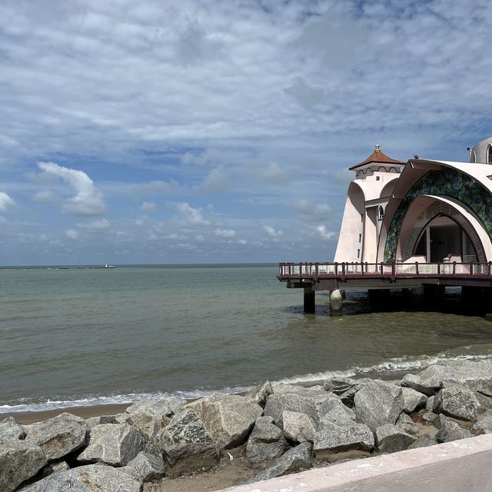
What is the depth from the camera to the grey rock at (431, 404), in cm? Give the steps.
Edges: (431, 395), (429, 411)
Physical span across the line of sight ≈ 24.0 cm
Span in the image = √((431 − 429)² + (411 − 395)²) = 16 px
Focal length ≈ 490 px
Depth = focal length × physical span / span in the image = 490 × 24.0 / 16 = 735.0 cm
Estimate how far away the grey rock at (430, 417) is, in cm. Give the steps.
Edges: (422, 416), (437, 416)
Physical span across the line of sight ≈ 22.4 cm
Span in the image = 437 − 422 = 15 px
Depth = focal length × physical span / span in the image = 490 × 22.4 / 15 = 731.7 cm
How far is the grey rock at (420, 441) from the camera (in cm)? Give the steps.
Edges: (407, 448), (438, 443)
Physical span across the line of sight ≈ 37.0 cm
Span in the image = √((438 − 407)² + (448 − 443)²) = 31 px
Depth = focal length × physical span / span in the image = 490 × 37.0 / 31 = 584.8 cm
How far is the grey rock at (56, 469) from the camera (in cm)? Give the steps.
Edges: (40, 473), (68, 464)
Physical span across the line of sight ≈ 32.4 cm
Span in the image = √((68 − 40)² + (473 − 464)²) = 29 px
Depth = focal length × physical span / span in the image = 490 × 32.4 / 29 = 547.4 cm
